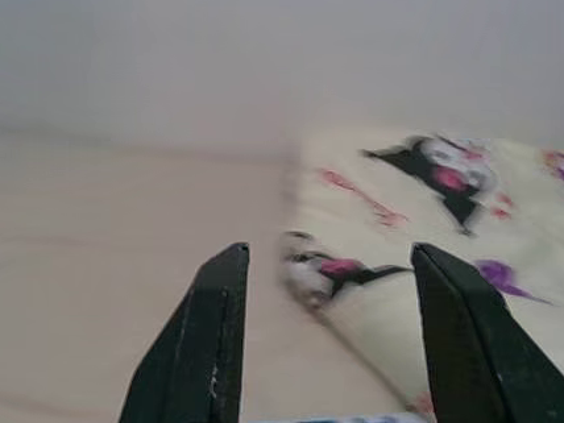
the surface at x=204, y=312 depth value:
8.3 centimetres.
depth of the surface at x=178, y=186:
91.6 centimetres.
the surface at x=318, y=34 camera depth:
92.9 centimetres.
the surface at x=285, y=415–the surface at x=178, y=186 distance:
48.0 centimetres.
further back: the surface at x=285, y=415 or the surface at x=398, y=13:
The surface at x=398, y=13.
